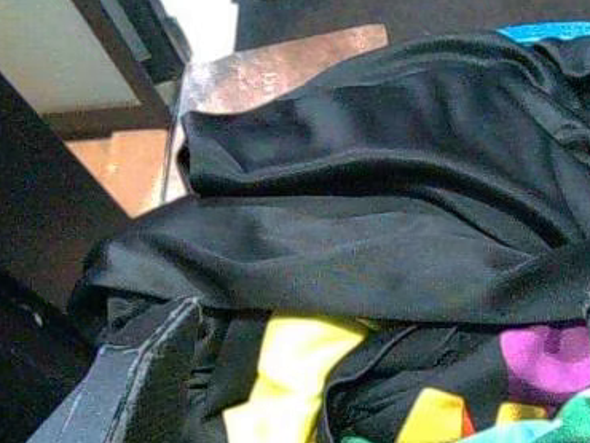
How far do you reckon point 206,289 is from the basket @ 558,31?
Options: 35 centimeters | 23 centimeters
23 centimeters
How far is point 541,362 from where the picture was taken?
Options: 12 centimeters | 18 centimeters
18 centimeters
Which is closer to the camera if you compare the basket @ 558,31 and point 340,123?
Options: point 340,123 | the basket @ 558,31
point 340,123
Guess how far point 149,150 is from the lens.
Options: 110 centimeters | 220 centimeters | 440 centimeters
110 centimeters
Guess how far point 472,281 is from the lens.
Options: 19 centimeters | 9 centimeters
19 centimeters
Give an estimate of the distance between point 340,123 and point 149,150.
Options: 89 centimeters | 175 centimeters
89 centimeters
Tell me which of point 461,160 and point 99,400 sits nearer to the lens.
Options: point 461,160 | point 99,400
point 99,400
